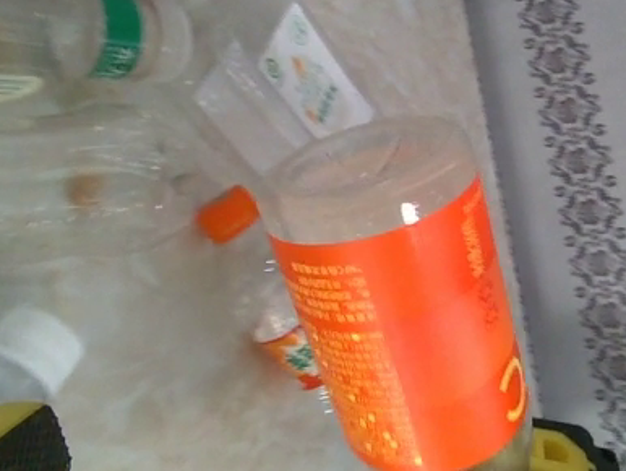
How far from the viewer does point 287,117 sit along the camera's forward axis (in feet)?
1.10

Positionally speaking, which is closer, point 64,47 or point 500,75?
point 64,47

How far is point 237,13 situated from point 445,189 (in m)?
0.21

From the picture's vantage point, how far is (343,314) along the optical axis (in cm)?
15.7

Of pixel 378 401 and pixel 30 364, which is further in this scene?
pixel 30 364

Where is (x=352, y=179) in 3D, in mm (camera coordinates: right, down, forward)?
(10, -13, 149)

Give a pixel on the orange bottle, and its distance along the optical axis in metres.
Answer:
(407, 299), 0.150 metres

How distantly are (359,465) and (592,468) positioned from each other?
0.684 ft

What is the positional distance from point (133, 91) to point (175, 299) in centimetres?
10.6

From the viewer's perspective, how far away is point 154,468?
11.85 inches

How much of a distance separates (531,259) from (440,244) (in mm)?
641

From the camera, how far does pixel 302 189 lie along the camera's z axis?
15.2 cm

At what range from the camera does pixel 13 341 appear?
0.736 feet

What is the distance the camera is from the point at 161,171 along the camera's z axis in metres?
0.33

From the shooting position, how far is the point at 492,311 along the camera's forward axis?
163 millimetres

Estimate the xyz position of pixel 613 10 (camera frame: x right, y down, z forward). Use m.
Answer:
(0.332, -0.248, 0.663)

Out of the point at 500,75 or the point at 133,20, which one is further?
the point at 500,75

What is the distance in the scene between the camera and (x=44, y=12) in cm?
24.8
